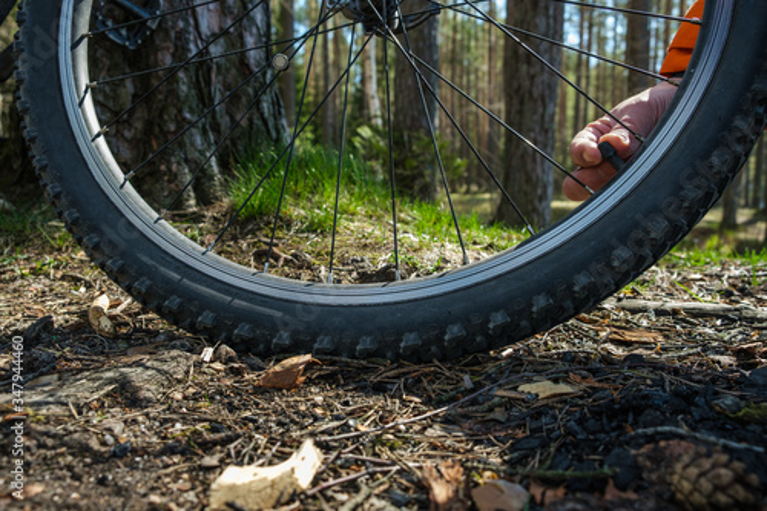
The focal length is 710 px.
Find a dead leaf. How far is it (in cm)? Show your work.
Location: (632, 335)
Endpoints: (608, 333), (661, 338)
Span in pixels = sqrt((661 - 608)**2 + (338 - 333)**2) = 53 px
Real span ~ 5.0 cm
Distance = focal length * real span / span in pixels = 710 * 5.0 / 53 = 67.0 cm
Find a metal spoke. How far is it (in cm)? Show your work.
Location: (390, 138)
Endpoints: (384, 6), (396, 276)
Span in pixels = sqrt((396 - 384)**2 + (276 - 6)**2) = 270 px
Real span ~ 25.3 cm
Distance = focal length * real span / span in pixels = 710 * 25.3 / 270 = 66.5 cm
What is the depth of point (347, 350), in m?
0.58
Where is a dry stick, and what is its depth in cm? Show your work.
Location: (451, 405)
Endpoints: (316, 439), (602, 365)
Span in pixels = sqrt((602 - 316)**2 + (439 - 365)**2) = 295 px
Real span ~ 23.5 cm
Distance = focal length * real span / span in pixels = 710 * 23.5 / 295 = 56.6 cm
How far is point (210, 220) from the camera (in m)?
0.88
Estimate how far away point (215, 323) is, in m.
0.60
